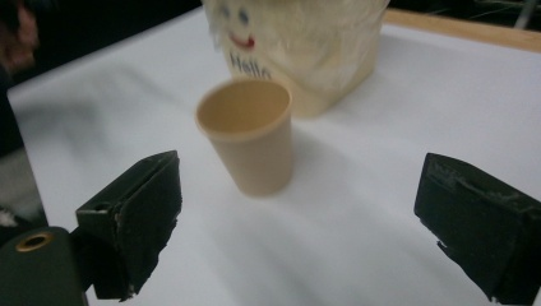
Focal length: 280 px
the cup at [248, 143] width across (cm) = 5.9
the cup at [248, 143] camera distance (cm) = 18.2
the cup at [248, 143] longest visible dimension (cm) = 9.7
